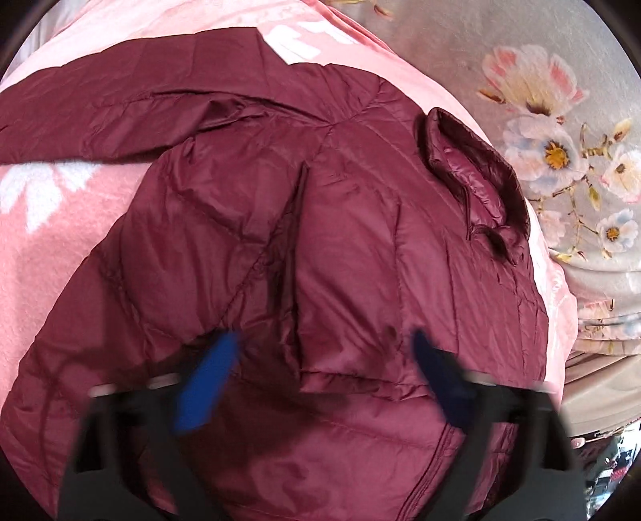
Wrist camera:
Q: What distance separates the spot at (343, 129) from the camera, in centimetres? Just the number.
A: 18.8
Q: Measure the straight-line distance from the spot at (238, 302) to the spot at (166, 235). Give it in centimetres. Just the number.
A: 4.7
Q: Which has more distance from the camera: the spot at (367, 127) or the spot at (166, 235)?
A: spot at (367, 127)
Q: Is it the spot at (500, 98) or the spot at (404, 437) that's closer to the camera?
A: spot at (404, 437)
